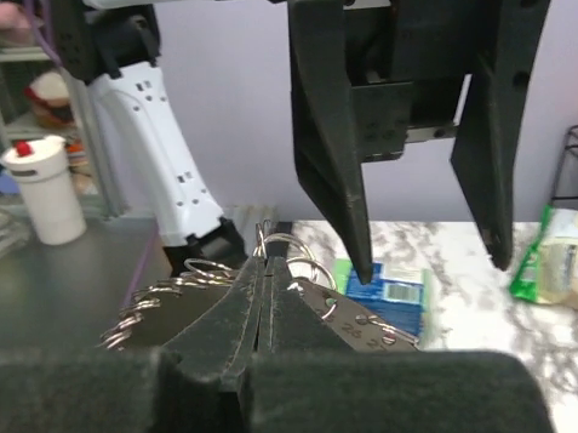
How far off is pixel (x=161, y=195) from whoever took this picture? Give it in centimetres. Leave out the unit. 51.7
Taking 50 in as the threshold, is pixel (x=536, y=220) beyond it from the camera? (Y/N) N
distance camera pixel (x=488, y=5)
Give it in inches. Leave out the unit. 7.8
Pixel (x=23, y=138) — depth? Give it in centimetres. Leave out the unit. 237.4
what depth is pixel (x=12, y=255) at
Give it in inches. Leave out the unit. 30.7
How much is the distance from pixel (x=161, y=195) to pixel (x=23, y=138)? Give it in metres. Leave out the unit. 2.245
